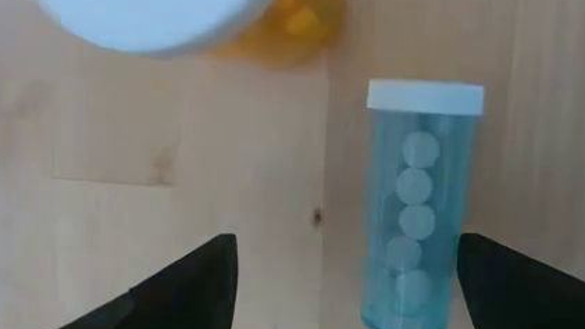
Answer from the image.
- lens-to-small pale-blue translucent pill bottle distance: 100 millimeters
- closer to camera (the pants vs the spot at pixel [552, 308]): Not in the image
